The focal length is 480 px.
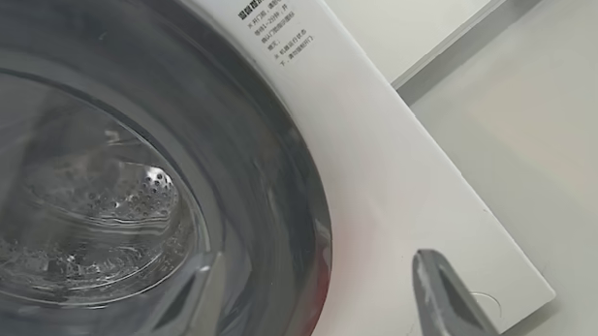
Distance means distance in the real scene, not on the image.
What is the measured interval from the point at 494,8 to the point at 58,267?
36.60 inches

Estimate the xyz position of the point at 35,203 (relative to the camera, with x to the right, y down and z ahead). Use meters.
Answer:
(-0.222, 0.032, 0.424)

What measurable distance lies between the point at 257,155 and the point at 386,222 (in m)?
0.14

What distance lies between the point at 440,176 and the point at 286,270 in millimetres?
161

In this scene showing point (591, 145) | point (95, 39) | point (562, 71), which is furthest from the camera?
point (562, 71)

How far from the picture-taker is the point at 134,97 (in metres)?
0.35

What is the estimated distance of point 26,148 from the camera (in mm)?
397

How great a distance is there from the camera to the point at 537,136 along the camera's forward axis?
776mm

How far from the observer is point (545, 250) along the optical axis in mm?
607

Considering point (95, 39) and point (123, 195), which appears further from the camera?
point (123, 195)

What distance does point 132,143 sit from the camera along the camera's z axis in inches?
15.51

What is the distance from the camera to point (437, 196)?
0.44m

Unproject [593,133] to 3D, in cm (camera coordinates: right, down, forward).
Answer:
(43.3, -5.3, 69.5)

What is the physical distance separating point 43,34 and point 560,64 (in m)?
0.83

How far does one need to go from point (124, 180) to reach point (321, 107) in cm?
17.6

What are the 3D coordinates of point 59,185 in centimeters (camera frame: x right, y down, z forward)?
(-19.9, 1.6, 41.9)

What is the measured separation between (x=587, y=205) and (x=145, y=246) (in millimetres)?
549

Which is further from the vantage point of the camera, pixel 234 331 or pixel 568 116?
pixel 568 116

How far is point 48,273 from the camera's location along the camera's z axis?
0.46 m

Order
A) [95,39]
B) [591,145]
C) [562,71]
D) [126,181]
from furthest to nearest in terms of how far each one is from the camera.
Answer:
1. [562,71]
2. [591,145]
3. [126,181]
4. [95,39]

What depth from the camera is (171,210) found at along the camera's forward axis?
16.81 inches

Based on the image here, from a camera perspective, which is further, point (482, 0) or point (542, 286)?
point (482, 0)

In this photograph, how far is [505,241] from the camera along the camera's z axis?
0.47 meters
